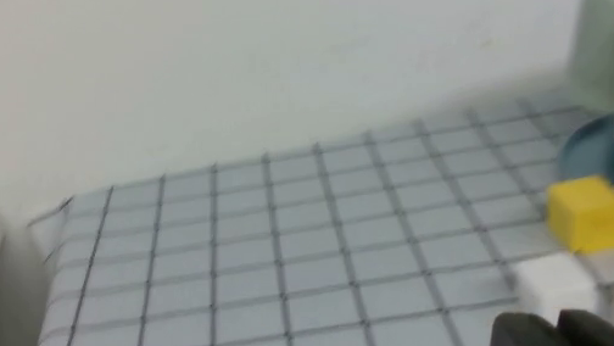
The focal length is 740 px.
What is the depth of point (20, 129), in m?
0.62
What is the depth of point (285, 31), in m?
0.61
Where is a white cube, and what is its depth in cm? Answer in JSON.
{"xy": [551, 283], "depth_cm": 40.9}
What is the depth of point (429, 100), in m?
0.66
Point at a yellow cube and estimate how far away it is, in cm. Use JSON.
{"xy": [586, 207], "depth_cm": 45.4}
